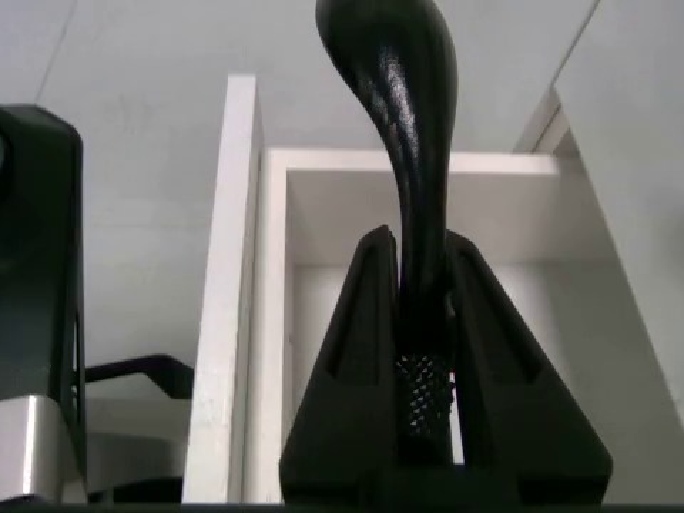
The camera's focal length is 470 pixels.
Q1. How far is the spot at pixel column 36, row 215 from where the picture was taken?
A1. 12.6 in

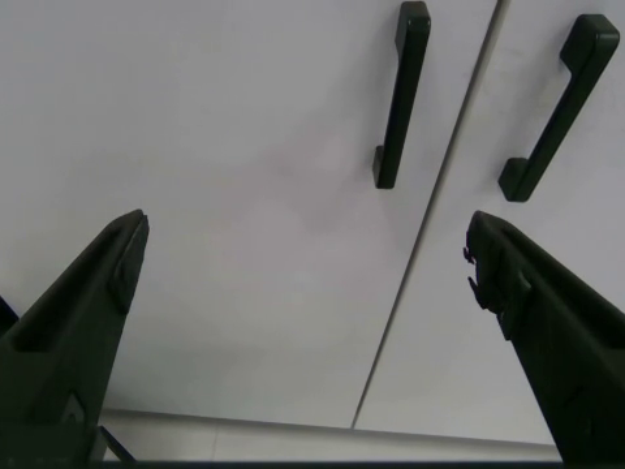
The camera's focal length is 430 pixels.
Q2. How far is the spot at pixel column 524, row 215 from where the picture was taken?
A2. 13.8 in

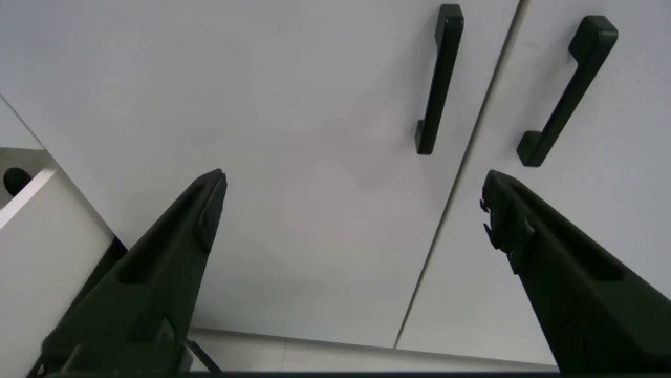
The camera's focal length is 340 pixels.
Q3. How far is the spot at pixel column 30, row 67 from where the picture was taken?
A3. 10.7 in

